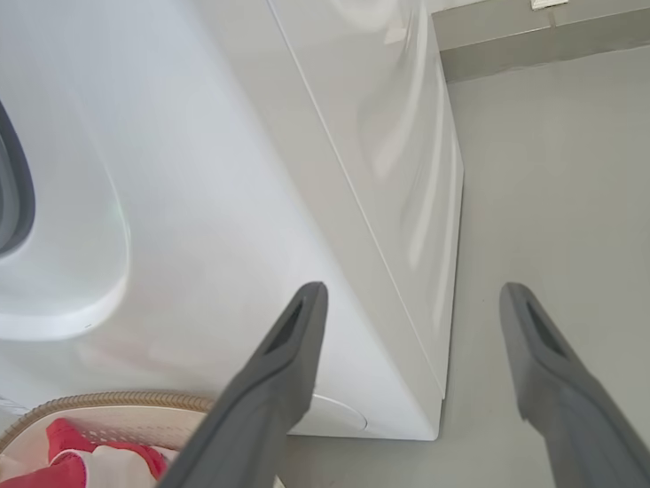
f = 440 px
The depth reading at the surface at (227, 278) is 25.9 centimetres.
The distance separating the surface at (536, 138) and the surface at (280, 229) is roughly 55.3 centimetres.
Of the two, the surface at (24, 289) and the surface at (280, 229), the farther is the surface at (24, 289).
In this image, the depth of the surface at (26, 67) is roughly 20.7 centimetres.
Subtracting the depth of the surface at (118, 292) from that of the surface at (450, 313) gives 15.6 centimetres.
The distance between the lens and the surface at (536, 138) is 62.2 centimetres.
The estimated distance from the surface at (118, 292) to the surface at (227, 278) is 9.5 centimetres.
